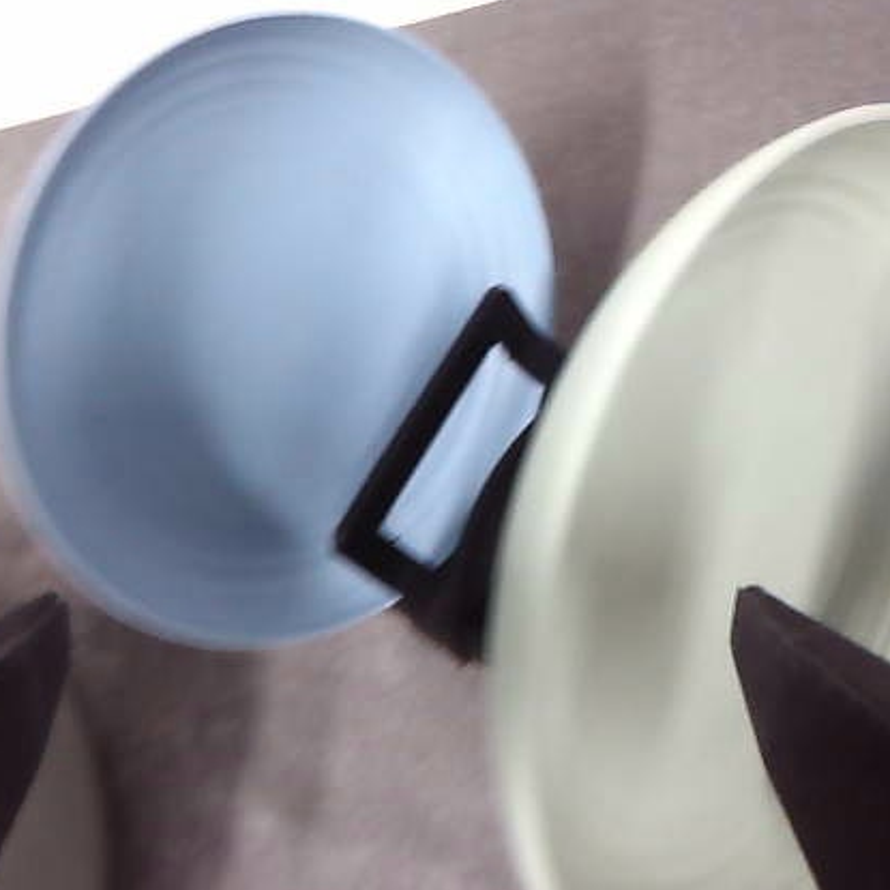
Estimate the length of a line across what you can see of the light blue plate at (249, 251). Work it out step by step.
Real size ≈ 19.9 cm
Edge pixels: (96, 602), (409, 37)
Apparent size = √((409 − 96)² + (602 − 37)²) = 646 px
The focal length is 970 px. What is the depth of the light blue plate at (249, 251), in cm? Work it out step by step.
Depth = focal length × real size ÷ apparent size = 970 × 19.9 ÷ 646 = 29.9 cm
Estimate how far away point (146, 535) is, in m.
0.302
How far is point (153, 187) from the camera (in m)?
0.292
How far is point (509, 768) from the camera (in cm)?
16.9
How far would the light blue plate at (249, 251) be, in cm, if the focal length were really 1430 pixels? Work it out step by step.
Depth = focal length × real size ÷ apparent size = 1430 × 19.9 ÷ 646 = 44.1 cm
